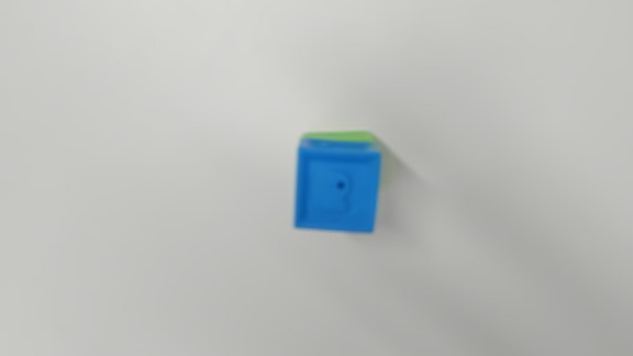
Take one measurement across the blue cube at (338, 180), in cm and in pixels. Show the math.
Physical span: about 5.3 cm
Endpoints: (295, 178), (379, 183)
Span in pixels = sqrt((379 - 295)^2 + (183 - 178)^2) = 84 px
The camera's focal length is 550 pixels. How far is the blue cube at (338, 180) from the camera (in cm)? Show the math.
Distance = focal length * physical span / span in pixels = 550 * 5.3 / 84 = 34.7 cm
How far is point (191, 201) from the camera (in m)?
0.466
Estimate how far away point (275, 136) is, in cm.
45.2
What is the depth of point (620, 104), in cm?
44.6
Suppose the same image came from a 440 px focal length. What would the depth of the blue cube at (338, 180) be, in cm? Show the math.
Distance = focal length * physical span / span in pixels = 440 * 5.3 / 84 = 27.8 cm
